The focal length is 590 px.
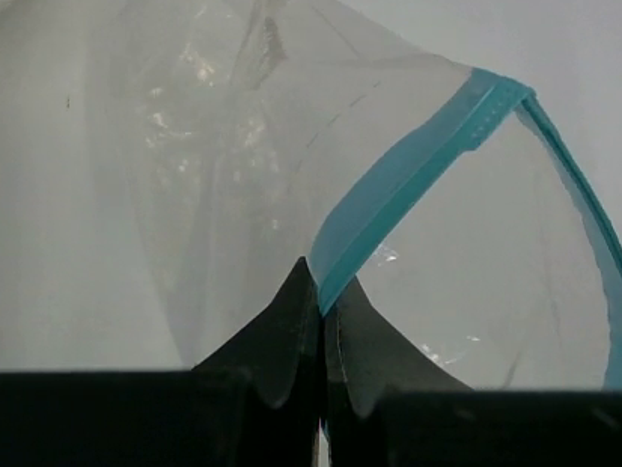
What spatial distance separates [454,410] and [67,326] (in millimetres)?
329

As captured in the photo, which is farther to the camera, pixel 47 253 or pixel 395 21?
pixel 395 21

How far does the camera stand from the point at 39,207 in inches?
12.98

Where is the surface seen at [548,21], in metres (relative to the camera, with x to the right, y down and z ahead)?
(0.246, -0.219, 0.590)

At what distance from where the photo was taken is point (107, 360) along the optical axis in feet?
1.099

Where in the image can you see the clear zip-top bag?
[252, 121]

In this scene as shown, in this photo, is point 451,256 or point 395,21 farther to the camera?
point 395,21

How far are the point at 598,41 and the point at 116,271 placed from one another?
0.566 m

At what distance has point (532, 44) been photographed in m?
0.568

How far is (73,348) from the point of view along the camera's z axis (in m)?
0.327

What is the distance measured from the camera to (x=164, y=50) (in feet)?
1.217

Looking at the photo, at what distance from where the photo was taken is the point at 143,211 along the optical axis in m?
0.355

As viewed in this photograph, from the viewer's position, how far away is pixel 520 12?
0.569m

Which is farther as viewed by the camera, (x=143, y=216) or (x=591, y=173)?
(x=591, y=173)

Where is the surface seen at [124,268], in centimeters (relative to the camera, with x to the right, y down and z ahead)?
(-10.9, 2.0, 34.7)

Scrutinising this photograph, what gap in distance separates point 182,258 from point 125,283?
0.117 ft

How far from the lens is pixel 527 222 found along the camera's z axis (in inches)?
18.95

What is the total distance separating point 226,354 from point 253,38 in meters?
0.339
